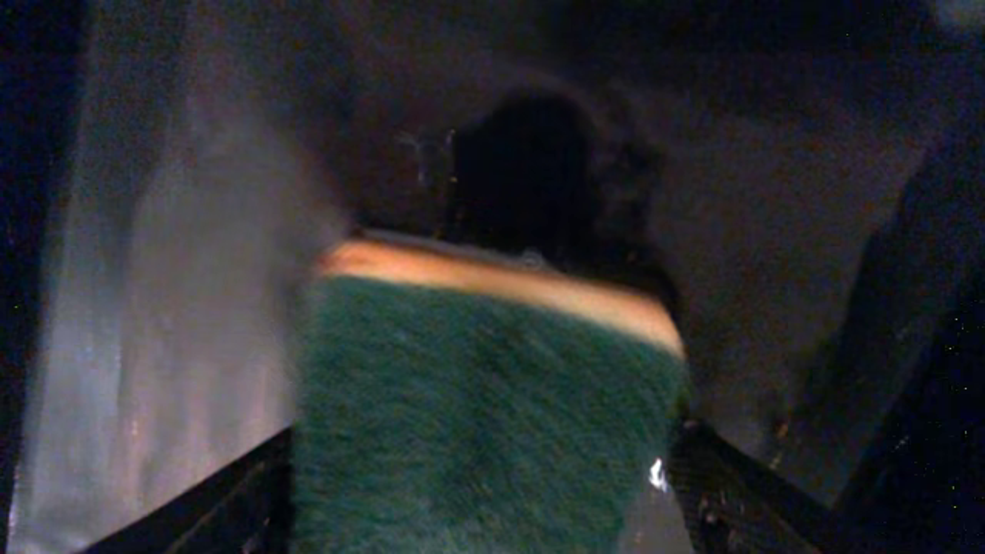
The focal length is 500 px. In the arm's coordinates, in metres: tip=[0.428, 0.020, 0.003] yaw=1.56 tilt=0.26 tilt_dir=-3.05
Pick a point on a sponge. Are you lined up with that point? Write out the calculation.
Sponge: at (485, 402)
Going straight down, the gripper lands at: (491, 454)
Gap right in the image ≈ -0.001 m
Gap up in the image ≈ 0.016 m
Image right, in the arm's axes = (cos(yaw), sin(yaw)) = (cos(1.56), sin(1.56)) = (0.011, 1.000)
Image up, in the arm's axes = (-sin(yaw), cos(yaw)) = (-1.000, 0.011)
Move = gap right × image right + gap up × image up = -0.001 × (0.011, 1.000) + 0.016 × (-1.000, 0.011) = (-0.016, -0.001) m
Target = tip + move = (0.428, 0.020) + (-0.016, -0.001) = (0.412, 0.019) m
Length of the move = √((-0.016)² + (-0.001)²) = 0.016 m
Lined up (within 0.02 m)? 0.016 < 0.02, so yes
